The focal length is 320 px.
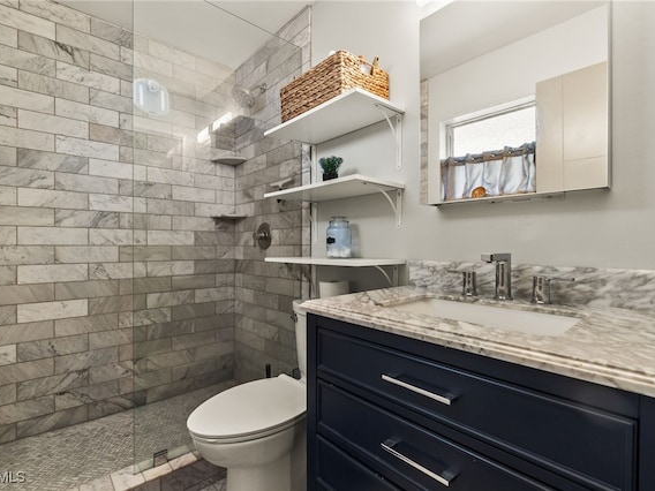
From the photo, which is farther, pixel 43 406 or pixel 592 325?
pixel 43 406

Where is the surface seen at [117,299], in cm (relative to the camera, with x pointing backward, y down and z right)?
(-225, 38, -151)

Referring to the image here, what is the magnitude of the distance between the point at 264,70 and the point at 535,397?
2362 mm

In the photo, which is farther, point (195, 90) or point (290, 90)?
point (195, 90)

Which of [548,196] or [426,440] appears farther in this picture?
[548,196]

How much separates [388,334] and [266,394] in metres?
0.90

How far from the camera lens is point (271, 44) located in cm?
220

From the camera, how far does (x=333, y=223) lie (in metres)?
1.71

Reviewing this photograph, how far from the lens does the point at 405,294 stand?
1.26 m

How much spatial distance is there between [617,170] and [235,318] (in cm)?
212

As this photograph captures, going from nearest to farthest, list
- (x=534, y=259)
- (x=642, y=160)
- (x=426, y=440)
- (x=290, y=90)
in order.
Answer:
(x=426, y=440)
(x=642, y=160)
(x=534, y=259)
(x=290, y=90)

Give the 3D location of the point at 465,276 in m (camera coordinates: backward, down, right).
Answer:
(-1.24, 0.12, 0.52)

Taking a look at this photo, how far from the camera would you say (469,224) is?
1.30 m

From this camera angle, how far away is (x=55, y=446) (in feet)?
5.99

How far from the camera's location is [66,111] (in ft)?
6.90

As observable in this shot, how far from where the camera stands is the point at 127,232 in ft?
7.56

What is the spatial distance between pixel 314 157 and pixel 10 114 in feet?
6.22

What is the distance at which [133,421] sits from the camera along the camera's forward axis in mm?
2005

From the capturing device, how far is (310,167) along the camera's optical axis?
2.05 metres

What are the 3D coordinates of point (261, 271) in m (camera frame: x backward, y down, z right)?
(-2.25, 0.18, -0.47)

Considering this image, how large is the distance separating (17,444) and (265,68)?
282 centimetres

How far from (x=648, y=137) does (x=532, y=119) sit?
0.30 meters

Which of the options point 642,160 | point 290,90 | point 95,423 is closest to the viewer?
point 642,160
